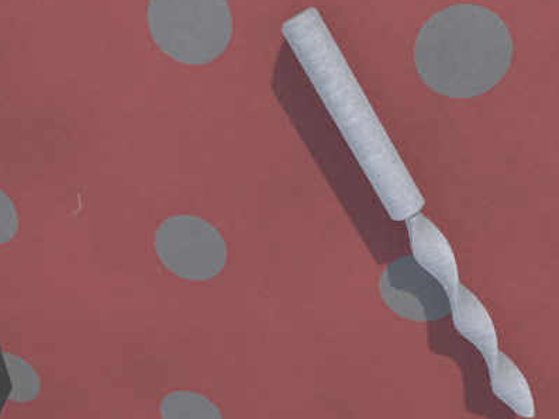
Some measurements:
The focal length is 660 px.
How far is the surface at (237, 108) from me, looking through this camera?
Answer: The depth is 10.4 cm.
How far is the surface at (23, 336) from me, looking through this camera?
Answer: The depth is 13.8 cm.
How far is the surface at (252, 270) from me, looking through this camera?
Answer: The depth is 11.7 cm.
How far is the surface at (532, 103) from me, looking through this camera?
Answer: The depth is 9.3 cm.
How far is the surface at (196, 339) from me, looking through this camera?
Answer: The depth is 12.8 cm.
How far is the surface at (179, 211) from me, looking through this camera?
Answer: The depth is 11.5 cm.
